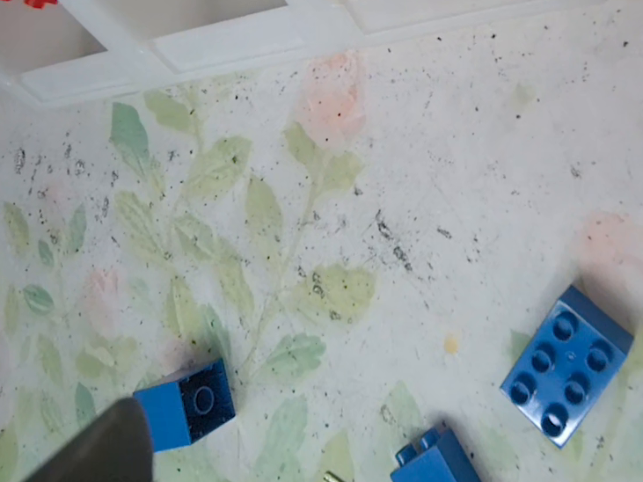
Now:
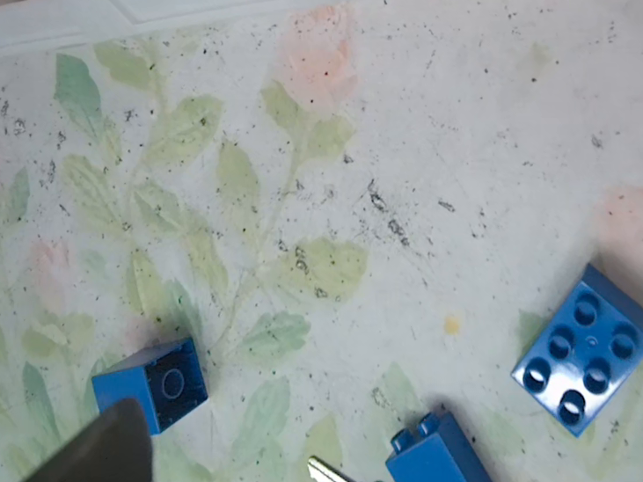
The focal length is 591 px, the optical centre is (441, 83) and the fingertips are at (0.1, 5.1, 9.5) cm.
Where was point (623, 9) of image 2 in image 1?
[594, 51]
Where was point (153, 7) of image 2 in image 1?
[192, 59]
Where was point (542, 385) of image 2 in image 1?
[526, 398]
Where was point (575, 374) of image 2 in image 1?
[557, 387]
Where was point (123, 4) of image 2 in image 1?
[167, 57]
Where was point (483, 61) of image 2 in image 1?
[474, 100]
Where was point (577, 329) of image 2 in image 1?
[556, 344]
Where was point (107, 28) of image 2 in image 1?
[154, 78]
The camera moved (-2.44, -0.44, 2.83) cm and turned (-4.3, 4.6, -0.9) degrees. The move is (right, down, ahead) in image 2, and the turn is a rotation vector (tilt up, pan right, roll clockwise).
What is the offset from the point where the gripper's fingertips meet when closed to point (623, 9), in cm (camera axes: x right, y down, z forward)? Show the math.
In image 1: (594, 51)
Lens distortion: small
Without the rotation = (594, 51) rotated by (4.3, -4.6, 0.9) degrees = (546, 9)
Parallax in x = 546 - 623 = -77 px
Pixels from centre = 546 - 441 = 105 px
Depth = (focal length * move right - pixels from centre * move ahead) / parallax = (591 * (-2.44) - 105 * 2.83) / (-77) = (-1442.04 - 297.15) / (-77) = -1739.19 / (-77) = 22.6 cm
Right of the camera: about 7.0 cm
Down from the camera: about -2.6 cm
From the fingertips = (right, down, depth) - fingertips = (7.0, -2.6, 22.6) - (0.1, 5.1, 9.5) = (6.9, -7.7, 13.1) cm
Between the fingers? no
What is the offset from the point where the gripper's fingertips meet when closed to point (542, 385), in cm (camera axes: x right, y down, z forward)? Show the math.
In image 1: (526, 398)
Lens distortion: small
Without the rotation = (526, 398) rotated by (4.3, -4.6, 0.9) degrees = (471, 342)
Parallax in x = 471 - 542 = -71 px
Pixels from centre = 471 - 441 = 30 px
Depth = (focal length * move right - pixels from centre * move ahead) / parallax = (591 * (-2.44) - 30 * 2.83) / (-71) = (-1442.04 - 84.9) / (-71) = -1526.94 / (-71) = 21.5 cm
Right of the camera: about 3.7 cm
Down from the camera: about 10.2 cm
From the fingertips = (right, down, depth) - fingertips = (3.7, 10.2, 21.5) - (0.1, 5.1, 9.5) = (3.6, 5.1, 12.0) cm
Between the fingers? no
